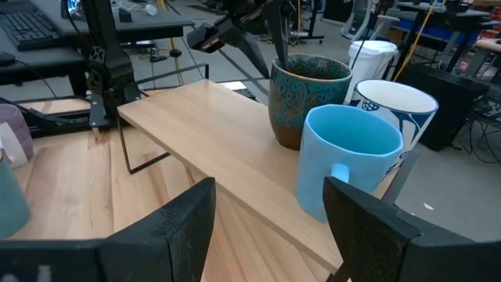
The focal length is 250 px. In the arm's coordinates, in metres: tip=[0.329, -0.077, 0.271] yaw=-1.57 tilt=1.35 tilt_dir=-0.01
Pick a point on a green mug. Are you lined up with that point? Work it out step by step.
Green mug: pixel (14, 210)
Going straight down, the gripper lands: below the picture
Error right in the picture ≈ -0.338 m
Error up in the picture ≈ 0.171 m
Picture right, in the arm's axes = (cos(yaw), sin(yaw)) = (cos(-1.57), sin(-1.57)) = (0.001, -1.000)
Picture up, in the arm's axes = (-sin(yaw), cos(yaw)) = (1.000, 0.001)
Move = error right × picture right + error up × picture up = -0.338 × (0.001, -1.000) + 0.171 × (1.000, 0.001) = (0.171, 0.338) m
New position = tip + move = (0.329, -0.077) + (0.171, 0.338) = (0.500, 0.261) m
Length of the move = √(0.171² + 0.338²) = 0.379 m
Lined up (within 0.02 m)? 0.379 ≥ 0.02, so no
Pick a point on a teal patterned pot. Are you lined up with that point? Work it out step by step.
Teal patterned pot: pixel (308, 86)
Going straight down, the gripper lands: below the picture
Error right in the picture ≈ 0.058 m
Error up in the picture ≈ 0.190 m
Picture right, in the arm's axes = (cos(yaw), sin(yaw)) = (cos(-1.57), sin(-1.57)) = (0.001, -1.000)
Picture up, in the arm's axes = (-sin(yaw), cos(yaw)) = (1.000, 0.001)
Move = error right × picture right + error up × picture up = 0.058 × (0.001, -1.000) + 0.190 × (1.000, 0.001) = (0.190, -0.058) m
New position = tip + move = (0.329, -0.077) + (0.190, -0.058) = (0.519, -0.135) m
Length of the move = √(0.190² + (-0.058)²) = 0.199 m
Lined up (within 0.02 m)? 0.199 ≥ 0.02, so no
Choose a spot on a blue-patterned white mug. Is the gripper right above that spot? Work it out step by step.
Blue-patterned white mug: pixel (390, 99)
Going straight down, the gripper lands: below the picture
Error right in the picture ≈ 0.141 m
Error up in the picture ≈ 0.168 m
Picture right, in the arm's axes = (cos(yaw), sin(yaw)) = (cos(-1.57), sin(-1.57)) = (0.001, -1.000)
Picture up, in the arm's axes = (-sin(yaw), cos(yaw)) = (1.000, 0.001)
Move = error right × picture right + error up × picture up = 0.141 × (0.001, -1.000) + 0.168 × (1.000, 0.001) = (0.168, -0.141) m
New position = tip + move = (0.329, -0.077) + (0.168, -0.141) = (0.497, -0.218) m
Length of the move = √(0.168² + (-0.141)²) = 0.219 m
Lined up (within 0.02 m)? 0.219 ≥ 0.02, so no
